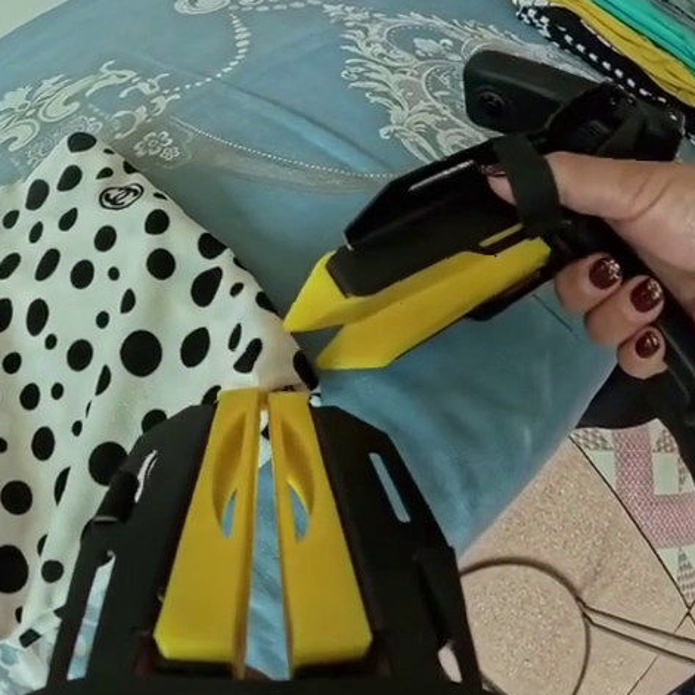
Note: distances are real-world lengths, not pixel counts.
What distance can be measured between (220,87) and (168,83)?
0.334 feet

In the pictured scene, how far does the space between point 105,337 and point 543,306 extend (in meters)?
0.461

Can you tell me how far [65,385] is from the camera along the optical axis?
0.352 meters

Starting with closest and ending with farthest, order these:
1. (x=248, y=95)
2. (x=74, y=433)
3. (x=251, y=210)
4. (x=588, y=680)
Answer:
(x=74, y=433) → (x=251, y=210) → (x=248, y=95) → (x=588, y=680)

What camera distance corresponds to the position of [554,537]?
1.129m

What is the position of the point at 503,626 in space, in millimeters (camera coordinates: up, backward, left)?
(-784, -1015, -501)

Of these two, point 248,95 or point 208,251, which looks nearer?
point 208,251

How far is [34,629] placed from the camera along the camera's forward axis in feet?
0.827

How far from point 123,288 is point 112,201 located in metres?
0.108

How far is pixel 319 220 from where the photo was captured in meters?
0.474

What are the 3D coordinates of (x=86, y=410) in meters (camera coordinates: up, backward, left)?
(-0.056, -0.344, 0.250)

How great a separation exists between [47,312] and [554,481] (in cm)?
135.6

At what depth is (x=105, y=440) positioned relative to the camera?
0.329m

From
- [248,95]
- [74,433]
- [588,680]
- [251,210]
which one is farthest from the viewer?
[588,680]

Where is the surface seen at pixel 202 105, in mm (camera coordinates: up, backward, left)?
(381, -564, 203)

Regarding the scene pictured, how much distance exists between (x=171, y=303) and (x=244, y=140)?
0.285m

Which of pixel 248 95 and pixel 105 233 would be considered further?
pixel 248 95

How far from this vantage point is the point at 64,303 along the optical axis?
0.371m

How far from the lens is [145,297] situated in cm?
37.3

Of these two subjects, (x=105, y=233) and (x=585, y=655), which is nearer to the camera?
(x=105, y=233)

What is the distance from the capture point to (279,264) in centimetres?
44.4

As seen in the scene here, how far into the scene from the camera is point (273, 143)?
52.8 centimetres

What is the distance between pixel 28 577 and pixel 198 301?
0.322 m
